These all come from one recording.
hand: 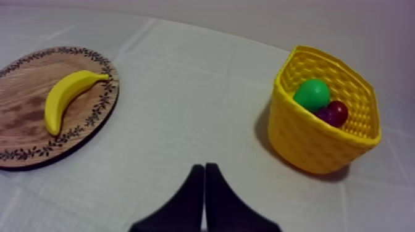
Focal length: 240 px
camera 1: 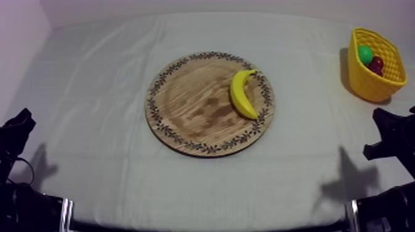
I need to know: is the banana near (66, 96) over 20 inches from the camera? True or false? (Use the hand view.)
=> False
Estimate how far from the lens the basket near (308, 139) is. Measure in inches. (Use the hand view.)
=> 11.5 inches
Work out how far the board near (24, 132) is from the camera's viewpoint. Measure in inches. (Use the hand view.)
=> 11.0 inches
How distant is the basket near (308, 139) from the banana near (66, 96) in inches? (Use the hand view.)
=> 14.0 inches
